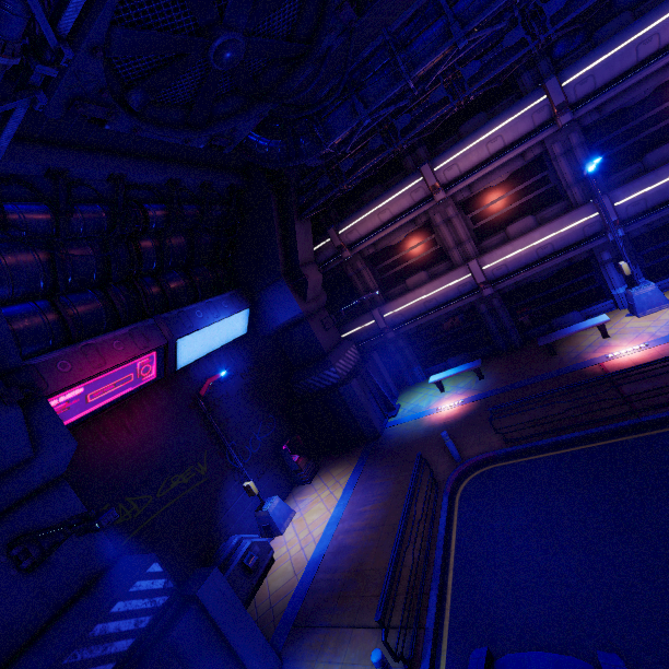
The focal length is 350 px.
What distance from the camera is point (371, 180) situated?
1713 centimetres

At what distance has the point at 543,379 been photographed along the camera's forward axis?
1279 centimetres

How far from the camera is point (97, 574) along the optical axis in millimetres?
6539

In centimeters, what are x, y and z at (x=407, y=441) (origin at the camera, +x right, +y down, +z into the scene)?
(291, 426, 1392)

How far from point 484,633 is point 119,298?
1269 cm

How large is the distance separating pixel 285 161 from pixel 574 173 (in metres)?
11.6

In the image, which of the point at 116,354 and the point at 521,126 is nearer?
the point at 116,354

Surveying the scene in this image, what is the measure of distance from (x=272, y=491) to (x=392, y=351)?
30.3 ft

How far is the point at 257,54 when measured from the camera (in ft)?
24.0

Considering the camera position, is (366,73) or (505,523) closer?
(505,523)

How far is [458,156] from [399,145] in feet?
9.40

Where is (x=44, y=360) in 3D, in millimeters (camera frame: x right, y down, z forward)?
(-7300, 650, 8805)

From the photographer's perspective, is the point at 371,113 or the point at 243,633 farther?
the point at 371,113

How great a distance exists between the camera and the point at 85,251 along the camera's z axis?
9872 mm

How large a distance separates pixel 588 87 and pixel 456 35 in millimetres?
8175

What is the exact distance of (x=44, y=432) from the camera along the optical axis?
653 centimetres

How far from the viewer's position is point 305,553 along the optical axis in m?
10.8

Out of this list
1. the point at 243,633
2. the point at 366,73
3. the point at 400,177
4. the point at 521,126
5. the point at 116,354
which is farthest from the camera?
the point at 400,177

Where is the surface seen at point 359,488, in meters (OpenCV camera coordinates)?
(0.90, 5.57, 12.63)

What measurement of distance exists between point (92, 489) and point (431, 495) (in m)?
9.48

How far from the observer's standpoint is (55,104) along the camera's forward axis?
572 centimetres

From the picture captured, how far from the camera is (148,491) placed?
10.6 metres

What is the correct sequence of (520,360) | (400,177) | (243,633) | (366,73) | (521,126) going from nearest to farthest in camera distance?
(243,633) → (366,73) → (521,126) → (520,360) → (400,177)
